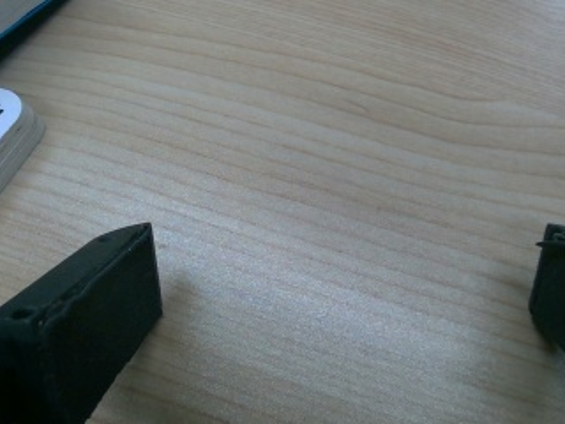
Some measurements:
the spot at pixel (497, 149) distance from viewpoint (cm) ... 11
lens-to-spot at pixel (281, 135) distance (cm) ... 12
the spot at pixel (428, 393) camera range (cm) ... 9
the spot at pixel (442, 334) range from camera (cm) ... 9
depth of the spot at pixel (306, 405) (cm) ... 9
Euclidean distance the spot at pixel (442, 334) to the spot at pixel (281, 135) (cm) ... 7
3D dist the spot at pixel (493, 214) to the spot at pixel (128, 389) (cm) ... 10
